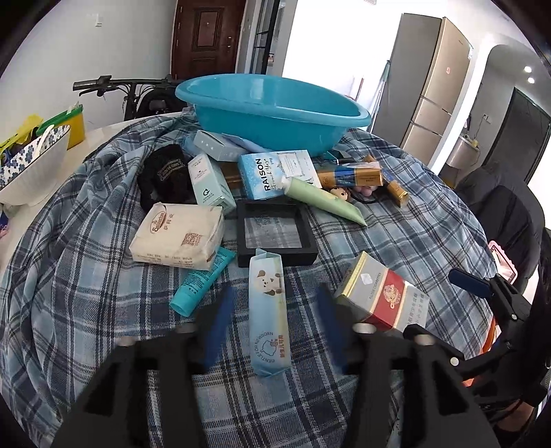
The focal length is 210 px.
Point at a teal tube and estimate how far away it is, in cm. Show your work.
Pixel: (201, 281)
Endpoints: (190, 270), (211, 286)
Span in the image = sqrt((211 - 190)^2 + (286 - 270)^2) = 26 px
Physical span ≈ 2.0 cm
Distance = focal length * physical span / span in the image = 210 * 2.0 / 26 = 16.2 cm
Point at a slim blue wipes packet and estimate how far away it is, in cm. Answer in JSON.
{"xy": [270, 310], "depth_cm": 12.1}
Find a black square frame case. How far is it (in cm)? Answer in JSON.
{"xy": [276, 234], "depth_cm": 21.9}
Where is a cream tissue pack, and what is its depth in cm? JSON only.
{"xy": [179, 236], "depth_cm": 16.4}
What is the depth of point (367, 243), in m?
0.233
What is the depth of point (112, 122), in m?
1.111
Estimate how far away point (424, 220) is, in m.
0.284
